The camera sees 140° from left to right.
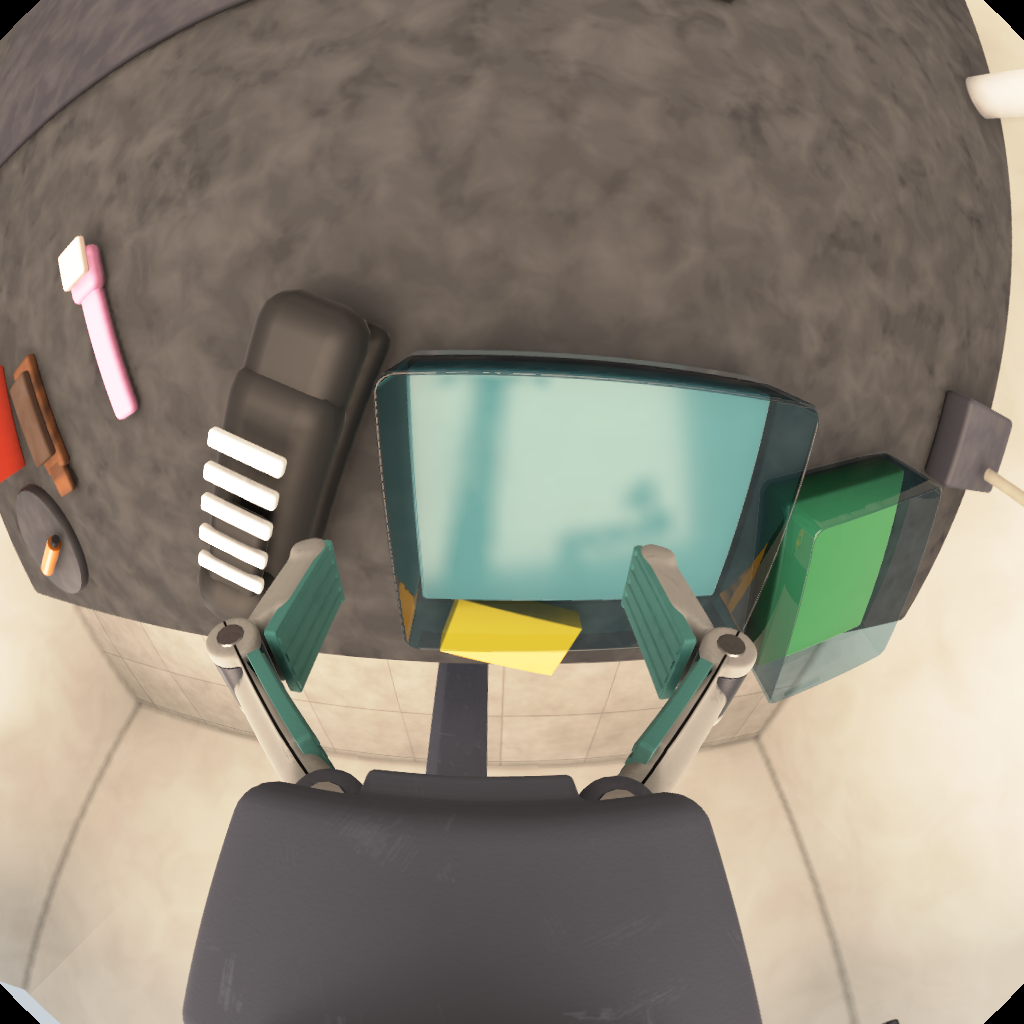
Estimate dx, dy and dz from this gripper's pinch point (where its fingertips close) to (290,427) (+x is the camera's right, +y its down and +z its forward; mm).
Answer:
(-135, -75, 110)

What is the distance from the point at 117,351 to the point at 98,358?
0.091 feet

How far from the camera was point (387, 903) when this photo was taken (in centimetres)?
3.2

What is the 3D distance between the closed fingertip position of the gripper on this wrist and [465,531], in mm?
203

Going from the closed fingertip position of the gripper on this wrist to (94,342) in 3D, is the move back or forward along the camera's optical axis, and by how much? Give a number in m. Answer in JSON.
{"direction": "forward", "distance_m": 0.115}

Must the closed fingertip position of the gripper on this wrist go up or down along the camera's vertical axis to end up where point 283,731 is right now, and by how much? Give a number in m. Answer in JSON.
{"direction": "down", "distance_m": 0.022}

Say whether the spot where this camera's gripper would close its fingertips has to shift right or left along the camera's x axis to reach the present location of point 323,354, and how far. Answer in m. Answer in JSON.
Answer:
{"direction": "left", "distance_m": 0.109}

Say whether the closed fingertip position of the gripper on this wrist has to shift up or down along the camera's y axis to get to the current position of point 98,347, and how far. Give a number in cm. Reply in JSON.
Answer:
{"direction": "up", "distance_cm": 18.7}

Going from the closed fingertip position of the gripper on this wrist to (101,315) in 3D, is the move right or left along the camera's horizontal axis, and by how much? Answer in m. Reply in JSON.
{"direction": "left", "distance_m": 0.400}

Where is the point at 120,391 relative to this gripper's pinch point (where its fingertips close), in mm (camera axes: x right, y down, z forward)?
(-384, -141, 144)

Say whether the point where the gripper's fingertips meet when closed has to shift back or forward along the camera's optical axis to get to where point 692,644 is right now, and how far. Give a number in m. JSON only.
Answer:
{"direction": "back", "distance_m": 0.042}

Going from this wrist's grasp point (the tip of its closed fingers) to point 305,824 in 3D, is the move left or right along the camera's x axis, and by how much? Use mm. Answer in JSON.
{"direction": "left", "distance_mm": 17}

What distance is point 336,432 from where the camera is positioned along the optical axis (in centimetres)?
27.0

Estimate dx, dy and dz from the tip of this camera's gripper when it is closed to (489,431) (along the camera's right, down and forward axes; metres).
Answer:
(-0.006, -0.078, 0.162)

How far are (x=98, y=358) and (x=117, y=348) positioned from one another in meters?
0.028

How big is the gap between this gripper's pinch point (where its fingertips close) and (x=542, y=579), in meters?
0.233

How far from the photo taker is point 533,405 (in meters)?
0.288

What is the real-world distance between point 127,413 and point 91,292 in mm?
140

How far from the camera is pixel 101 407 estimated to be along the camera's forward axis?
0.299 m

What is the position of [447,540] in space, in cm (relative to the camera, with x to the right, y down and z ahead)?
(-5.3, 2.3, 33.9)
